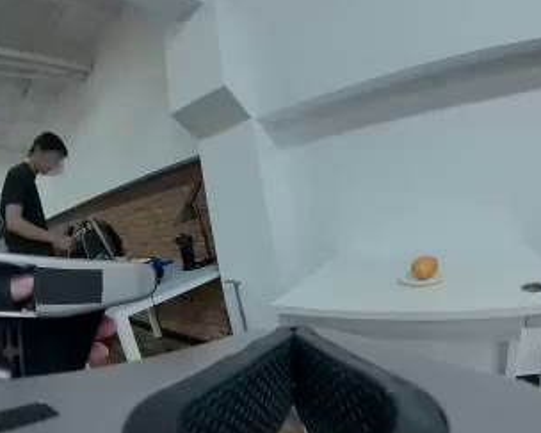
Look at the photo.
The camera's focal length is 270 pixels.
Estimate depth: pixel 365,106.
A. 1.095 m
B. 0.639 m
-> A
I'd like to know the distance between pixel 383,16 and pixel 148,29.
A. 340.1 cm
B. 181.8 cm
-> B
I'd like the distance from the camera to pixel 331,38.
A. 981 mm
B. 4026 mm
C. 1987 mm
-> A
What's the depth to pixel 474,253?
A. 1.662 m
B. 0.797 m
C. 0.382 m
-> B
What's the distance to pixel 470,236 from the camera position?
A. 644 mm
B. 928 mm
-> B
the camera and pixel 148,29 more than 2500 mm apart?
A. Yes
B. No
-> B
